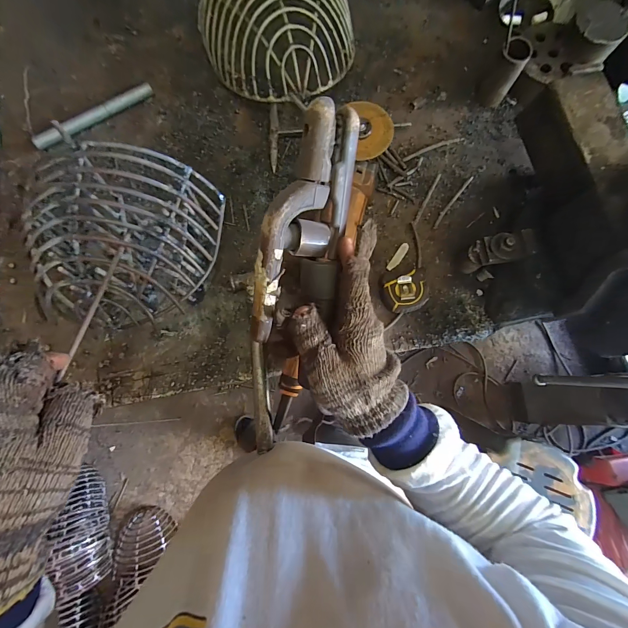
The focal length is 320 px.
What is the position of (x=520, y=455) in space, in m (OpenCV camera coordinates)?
(0.548, 0.375, 0.852)

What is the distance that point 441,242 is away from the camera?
1.567ft

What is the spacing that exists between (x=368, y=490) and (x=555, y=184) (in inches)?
16.24

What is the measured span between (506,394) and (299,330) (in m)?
1.358

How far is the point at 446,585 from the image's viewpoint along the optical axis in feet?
0.655

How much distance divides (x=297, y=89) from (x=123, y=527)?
150.1 centimetres

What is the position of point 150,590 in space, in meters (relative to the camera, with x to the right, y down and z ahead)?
(-0.127, 0.216, 0.250)

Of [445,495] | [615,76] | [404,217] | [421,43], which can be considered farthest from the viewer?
[615,76]

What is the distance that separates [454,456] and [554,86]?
17.15 inches

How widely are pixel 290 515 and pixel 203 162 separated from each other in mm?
495

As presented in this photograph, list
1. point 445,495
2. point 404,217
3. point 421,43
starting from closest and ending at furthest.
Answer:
point 445,495
point 404,217
point 421,43

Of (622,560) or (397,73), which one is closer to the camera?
(397,73)

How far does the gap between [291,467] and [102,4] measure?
0.815 metres

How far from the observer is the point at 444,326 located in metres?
0.440

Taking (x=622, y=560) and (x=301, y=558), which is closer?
(x=301, y=558)

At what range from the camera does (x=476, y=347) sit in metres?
1.331

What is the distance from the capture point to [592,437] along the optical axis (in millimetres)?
1297

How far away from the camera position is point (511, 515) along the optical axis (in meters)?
0.276

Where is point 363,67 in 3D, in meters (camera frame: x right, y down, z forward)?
(0.082, -0.410, 0.534)

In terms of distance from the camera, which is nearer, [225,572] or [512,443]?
[225,572]

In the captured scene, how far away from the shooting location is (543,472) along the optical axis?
0.841 meters

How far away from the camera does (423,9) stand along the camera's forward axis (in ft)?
1.828

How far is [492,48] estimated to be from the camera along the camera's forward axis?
1.757ft
